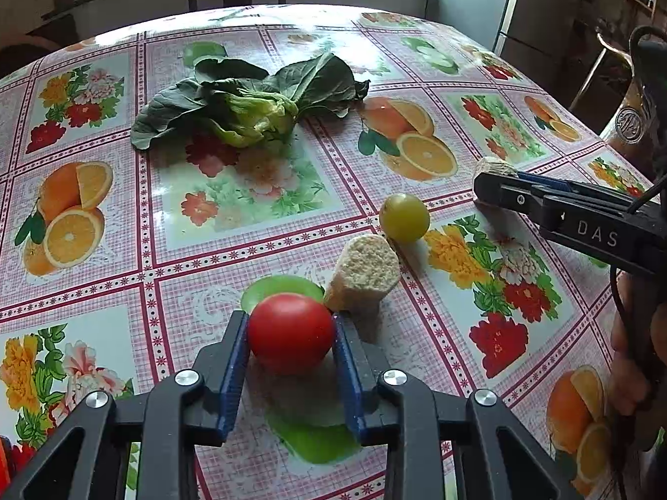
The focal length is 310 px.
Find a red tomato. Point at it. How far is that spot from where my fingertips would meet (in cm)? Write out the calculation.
Where the fingertips would meet: at (289, 320), depth ≈ 13.1 cm
Red tomato: at (289, 328), depth ≈ 10.3 cm
Forward = object depth - fingertip depth = 10.3 - 13.1 = -2.8 cm
Right of the fingertips ≈ 0.0 cm
Down from the fingertips ≈ -0.5 cm
Distance = √(forward² + right² + down²) = √((-2.8)² + 0.0² + (-0.5)²) = 2.8 cm
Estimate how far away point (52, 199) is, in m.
0.165
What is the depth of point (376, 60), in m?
0.263
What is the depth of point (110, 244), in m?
0.151
